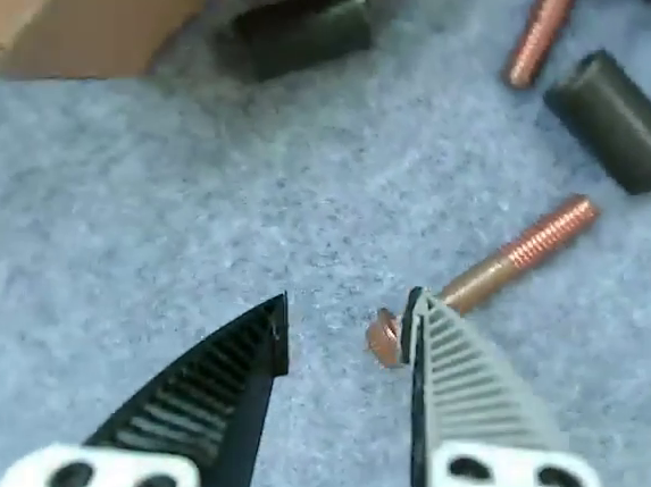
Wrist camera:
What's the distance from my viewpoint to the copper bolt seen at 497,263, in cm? 14.9 cm.
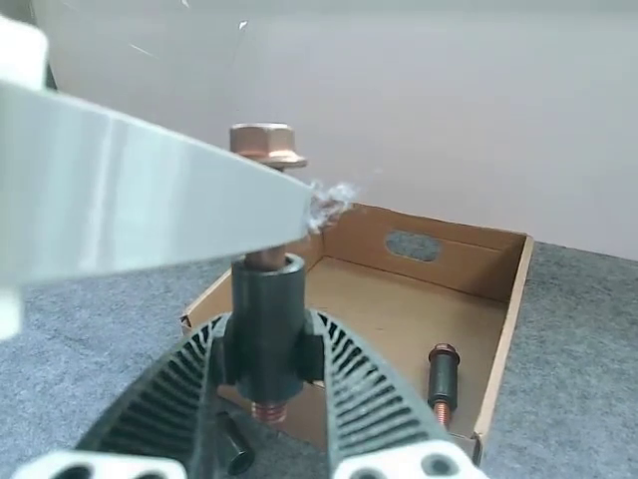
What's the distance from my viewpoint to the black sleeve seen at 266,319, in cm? 11.1 cm.
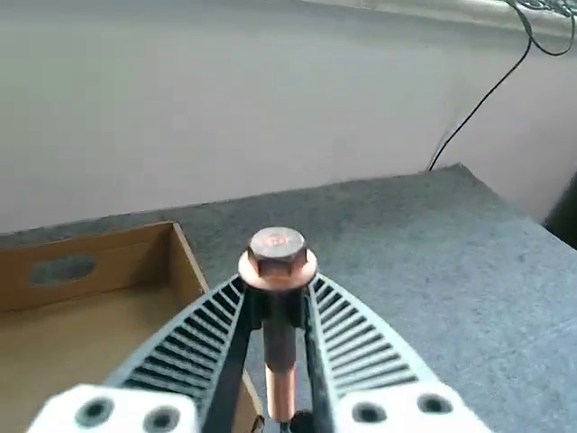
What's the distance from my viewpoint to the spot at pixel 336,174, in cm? 56.2 cm.
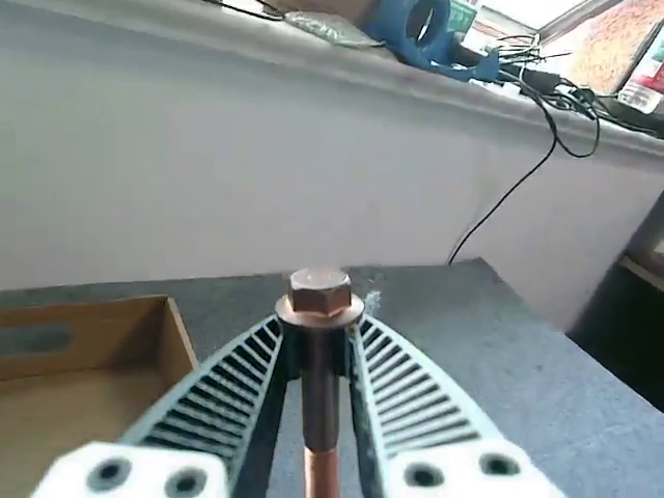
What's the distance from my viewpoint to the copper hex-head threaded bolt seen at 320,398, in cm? 11.6 cm.
